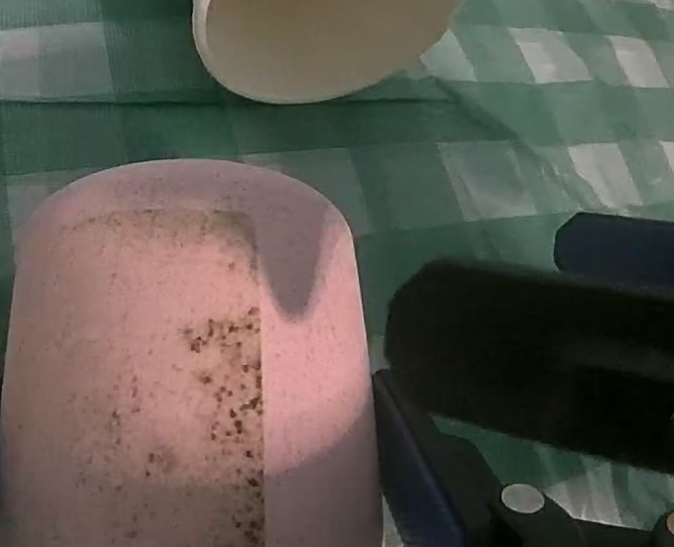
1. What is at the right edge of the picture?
Dark gripper parts
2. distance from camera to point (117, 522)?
76 millimeters
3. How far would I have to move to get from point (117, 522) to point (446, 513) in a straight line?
46 millimeters
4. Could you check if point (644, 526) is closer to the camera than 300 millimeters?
yes
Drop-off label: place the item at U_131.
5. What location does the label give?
The label gives U_131.
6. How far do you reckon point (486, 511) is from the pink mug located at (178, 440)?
45 millimeters
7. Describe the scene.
A pinkish, cup-like object with dark speckles stands out on a green and white checked cloth. Part of a cream, rounded object shows at the top edge. Dark gripper parts reach in from the right.
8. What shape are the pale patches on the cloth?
They are roughly square.
